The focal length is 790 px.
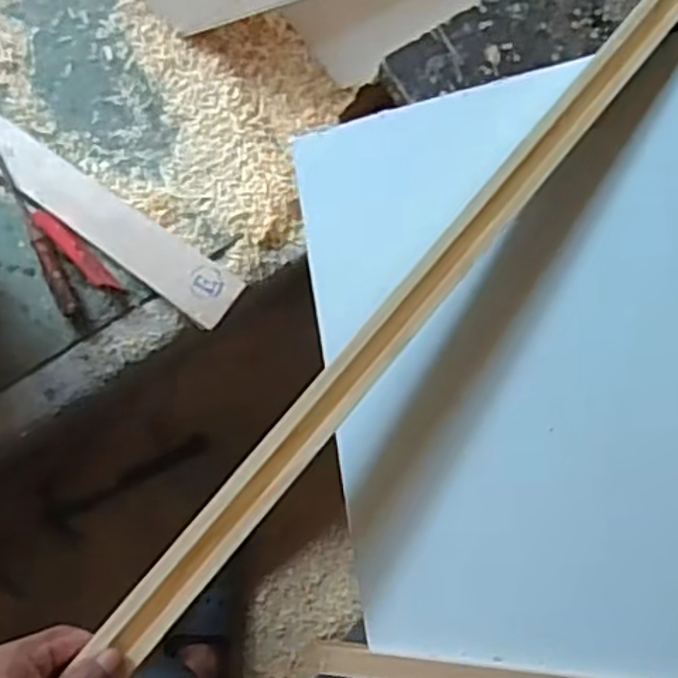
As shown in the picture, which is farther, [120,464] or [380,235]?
[120,464]

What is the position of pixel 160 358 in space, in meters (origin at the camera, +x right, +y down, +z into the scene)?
(-0.288, 0.033, 1.280)

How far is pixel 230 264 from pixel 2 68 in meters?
0.38

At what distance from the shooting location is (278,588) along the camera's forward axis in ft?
4.22

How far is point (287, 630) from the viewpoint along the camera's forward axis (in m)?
1.27

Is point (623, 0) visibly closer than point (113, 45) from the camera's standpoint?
Yes

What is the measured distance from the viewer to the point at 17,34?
1052 mm

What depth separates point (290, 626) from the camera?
1.27 m

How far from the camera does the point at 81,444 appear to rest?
1.26 metres

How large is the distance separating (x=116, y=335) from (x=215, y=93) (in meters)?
0.34

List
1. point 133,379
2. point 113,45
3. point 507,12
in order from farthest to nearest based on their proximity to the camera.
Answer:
point 133,379 → point 113,45 → point 507,12

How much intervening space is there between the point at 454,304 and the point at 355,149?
0.15 meters

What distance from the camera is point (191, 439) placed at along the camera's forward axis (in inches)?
51.88

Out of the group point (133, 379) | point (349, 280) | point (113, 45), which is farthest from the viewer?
point (133, 379)

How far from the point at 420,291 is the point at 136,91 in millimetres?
658

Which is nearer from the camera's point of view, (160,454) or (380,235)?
(380,235)

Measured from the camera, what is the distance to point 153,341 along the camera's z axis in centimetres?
103.9

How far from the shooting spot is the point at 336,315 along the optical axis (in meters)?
0.59

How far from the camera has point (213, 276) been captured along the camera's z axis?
1027mm

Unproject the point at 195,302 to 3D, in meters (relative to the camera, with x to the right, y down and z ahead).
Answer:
(-0.182, -0.044, 1.016)

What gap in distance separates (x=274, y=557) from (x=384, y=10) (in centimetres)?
84.0

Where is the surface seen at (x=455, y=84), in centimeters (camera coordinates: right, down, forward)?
(9.4, -20.4, 65.2)

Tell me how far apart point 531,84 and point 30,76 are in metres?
0.70
